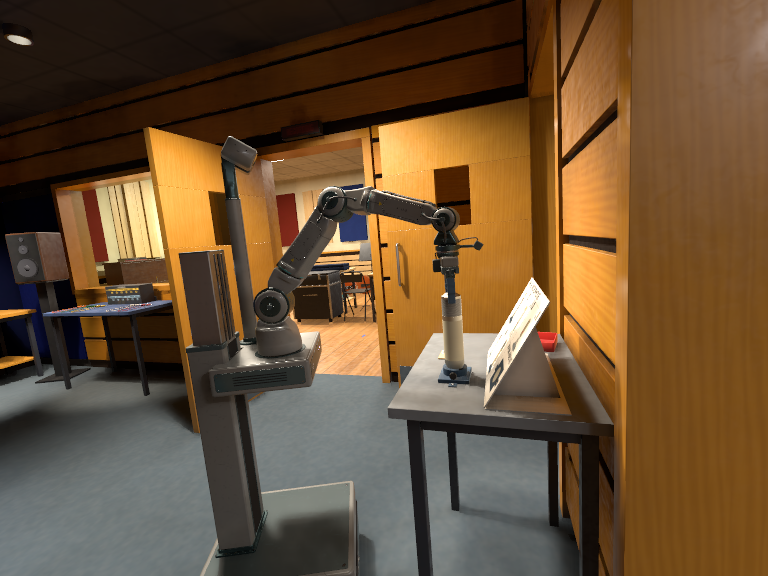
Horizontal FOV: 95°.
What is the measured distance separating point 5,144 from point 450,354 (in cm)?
583.6

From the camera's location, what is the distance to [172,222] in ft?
7.634

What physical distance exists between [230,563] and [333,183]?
26.725ft

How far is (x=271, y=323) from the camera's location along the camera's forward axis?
1.135m

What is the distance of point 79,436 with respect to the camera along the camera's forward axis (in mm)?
2599

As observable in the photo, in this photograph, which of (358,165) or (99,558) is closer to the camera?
(99,558)

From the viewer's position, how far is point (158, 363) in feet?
12.980

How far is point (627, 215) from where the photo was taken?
2.091ft

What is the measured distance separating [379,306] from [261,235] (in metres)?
1.209

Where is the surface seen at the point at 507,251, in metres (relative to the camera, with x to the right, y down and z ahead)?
(0.835, -0.247, 2.397)

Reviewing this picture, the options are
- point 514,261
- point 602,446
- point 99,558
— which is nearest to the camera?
point 602,446

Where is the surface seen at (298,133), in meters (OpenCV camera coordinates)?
(-0.705, -1.274, 2.923)

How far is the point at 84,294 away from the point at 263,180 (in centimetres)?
273.6

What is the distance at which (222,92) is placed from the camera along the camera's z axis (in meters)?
3.158

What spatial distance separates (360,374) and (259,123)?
7.971 ft

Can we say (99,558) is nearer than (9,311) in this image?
Yes

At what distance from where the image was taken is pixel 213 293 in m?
1.087

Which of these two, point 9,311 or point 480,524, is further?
point 9,311

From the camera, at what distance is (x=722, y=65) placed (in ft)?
1.840

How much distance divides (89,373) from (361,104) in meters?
4.203

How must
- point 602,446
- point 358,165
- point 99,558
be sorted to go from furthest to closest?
point 358,165, point 99,558, point 602,446

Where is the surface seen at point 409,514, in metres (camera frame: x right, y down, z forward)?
(0.116, 1.034, 1.617)

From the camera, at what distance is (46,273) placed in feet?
12.265
